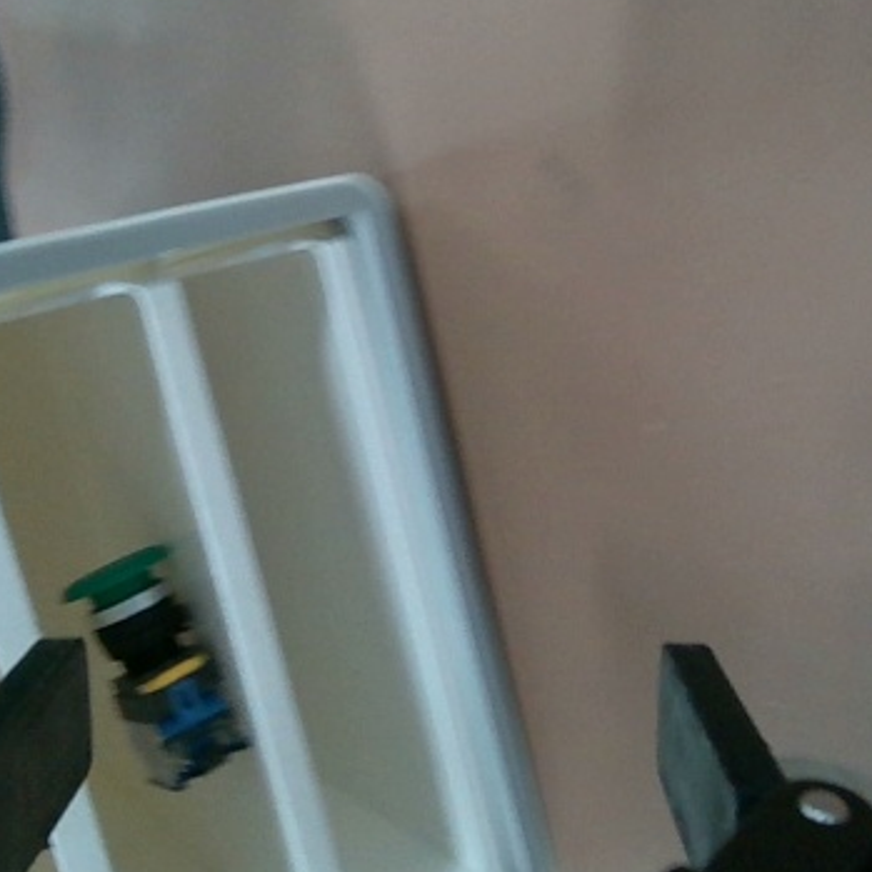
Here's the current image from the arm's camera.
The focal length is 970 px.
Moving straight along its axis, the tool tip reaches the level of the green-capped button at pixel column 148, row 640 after 0.166 meters.
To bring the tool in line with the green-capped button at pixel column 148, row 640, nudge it left.
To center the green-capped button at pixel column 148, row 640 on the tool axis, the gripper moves 0.090 meters to the left and 0.061 meters down.
